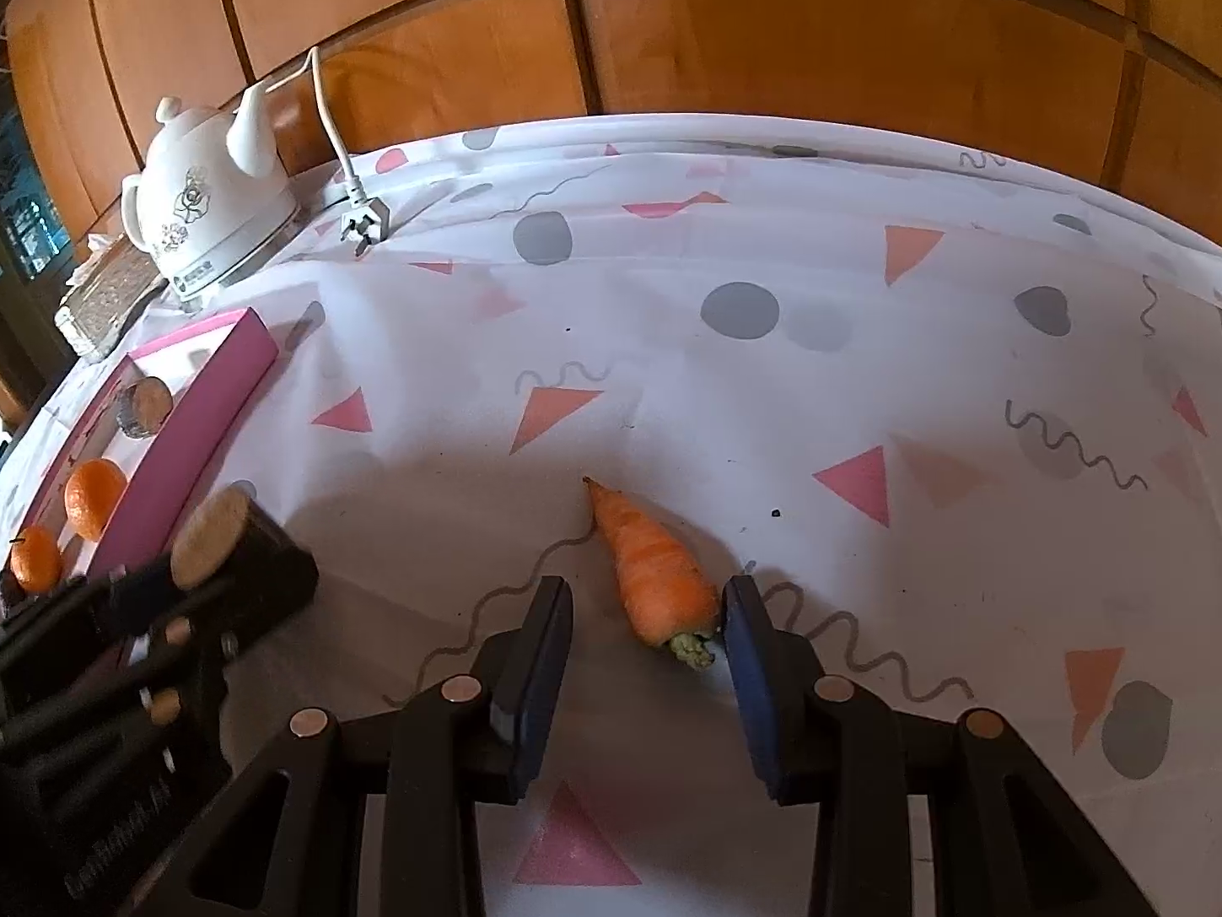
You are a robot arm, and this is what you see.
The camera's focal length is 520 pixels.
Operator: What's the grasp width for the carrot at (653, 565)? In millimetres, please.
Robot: 20
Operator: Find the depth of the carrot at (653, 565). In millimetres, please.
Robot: 120
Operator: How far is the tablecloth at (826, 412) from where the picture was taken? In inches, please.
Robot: 6.4
